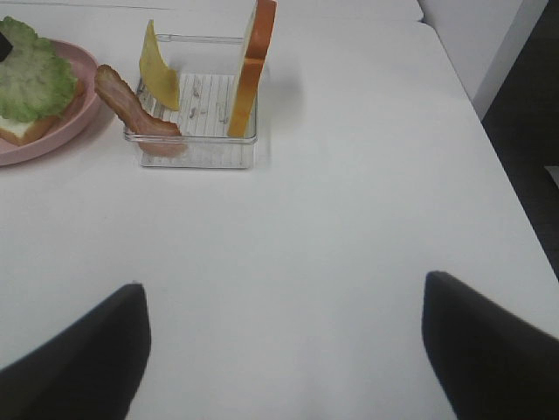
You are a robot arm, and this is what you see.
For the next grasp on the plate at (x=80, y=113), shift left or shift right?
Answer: left
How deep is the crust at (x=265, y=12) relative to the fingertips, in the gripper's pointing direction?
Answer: around 13.6 inches
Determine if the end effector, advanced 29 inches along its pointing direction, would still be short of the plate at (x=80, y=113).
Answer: no
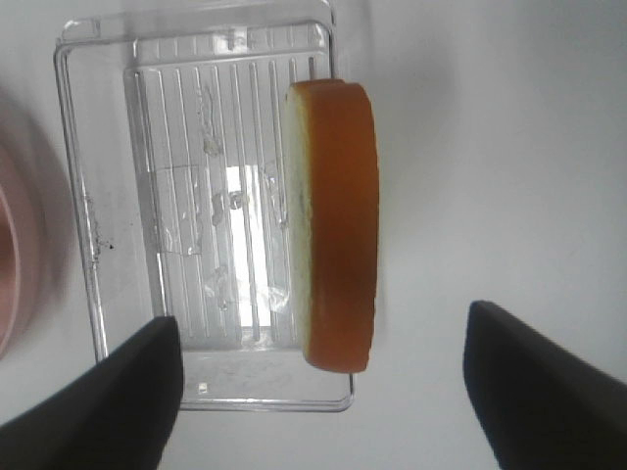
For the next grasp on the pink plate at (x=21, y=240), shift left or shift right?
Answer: left
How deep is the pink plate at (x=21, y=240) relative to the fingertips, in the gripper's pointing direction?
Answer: around 5.9 inches
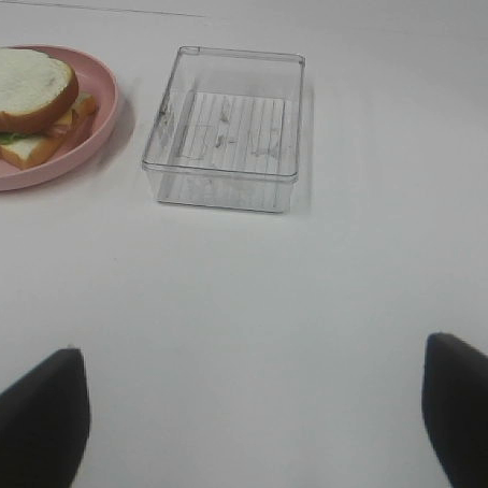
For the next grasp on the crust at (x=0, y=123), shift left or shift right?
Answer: left
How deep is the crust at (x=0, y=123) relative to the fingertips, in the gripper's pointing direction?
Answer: around 15.0 inches
